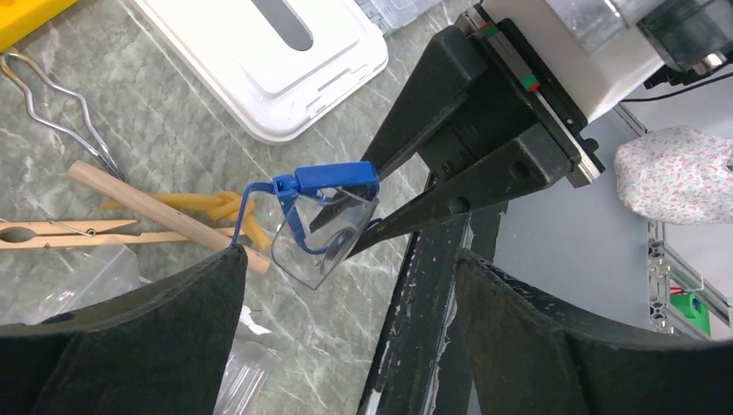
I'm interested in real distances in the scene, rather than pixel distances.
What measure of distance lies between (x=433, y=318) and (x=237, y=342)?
0.203 meters

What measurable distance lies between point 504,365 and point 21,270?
298mm

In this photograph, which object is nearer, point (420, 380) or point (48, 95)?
point (48, 95)

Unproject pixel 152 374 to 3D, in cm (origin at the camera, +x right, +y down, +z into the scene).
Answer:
(-4.8, 3.7, 8.3)

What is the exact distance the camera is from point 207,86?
1.089 feet

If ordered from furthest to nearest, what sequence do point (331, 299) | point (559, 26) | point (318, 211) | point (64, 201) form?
1. point (331, 299)
2. point (64, 201)
3. point (318, 211)
4. point (559, 26)

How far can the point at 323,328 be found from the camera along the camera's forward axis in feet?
1.104

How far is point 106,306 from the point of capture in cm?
8.6

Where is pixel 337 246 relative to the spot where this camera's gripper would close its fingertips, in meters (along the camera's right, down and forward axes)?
(-0.006, -0.002, 0.011)

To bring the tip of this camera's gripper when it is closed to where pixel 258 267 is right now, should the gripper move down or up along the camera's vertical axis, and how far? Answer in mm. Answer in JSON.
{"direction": "down", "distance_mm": 28}

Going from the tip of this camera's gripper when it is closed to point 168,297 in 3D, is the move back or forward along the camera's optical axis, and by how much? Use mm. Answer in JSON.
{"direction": "back", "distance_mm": 58}

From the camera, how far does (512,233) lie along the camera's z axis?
49.7 cm

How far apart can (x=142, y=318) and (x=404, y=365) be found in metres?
0.328

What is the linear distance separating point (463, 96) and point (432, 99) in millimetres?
12

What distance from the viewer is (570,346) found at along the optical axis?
64 millimetres

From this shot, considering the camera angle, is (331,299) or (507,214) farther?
(507,214)

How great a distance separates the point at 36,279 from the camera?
0.797 feet

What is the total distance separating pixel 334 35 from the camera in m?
0.406

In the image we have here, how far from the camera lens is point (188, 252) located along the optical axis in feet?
0.964

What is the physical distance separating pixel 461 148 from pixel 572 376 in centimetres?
11.1

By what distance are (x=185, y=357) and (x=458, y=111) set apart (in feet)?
0.426

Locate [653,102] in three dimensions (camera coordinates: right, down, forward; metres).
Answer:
(0.640, -0.239, 0.821)

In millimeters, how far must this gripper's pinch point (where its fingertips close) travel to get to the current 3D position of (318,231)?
16

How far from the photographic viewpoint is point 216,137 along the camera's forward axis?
0.328m

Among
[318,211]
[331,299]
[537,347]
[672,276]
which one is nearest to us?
[537,347]

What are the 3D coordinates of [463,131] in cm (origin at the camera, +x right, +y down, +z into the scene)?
(4.1, -3.3, 15.6)

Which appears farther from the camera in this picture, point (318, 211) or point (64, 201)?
point (64, 201)
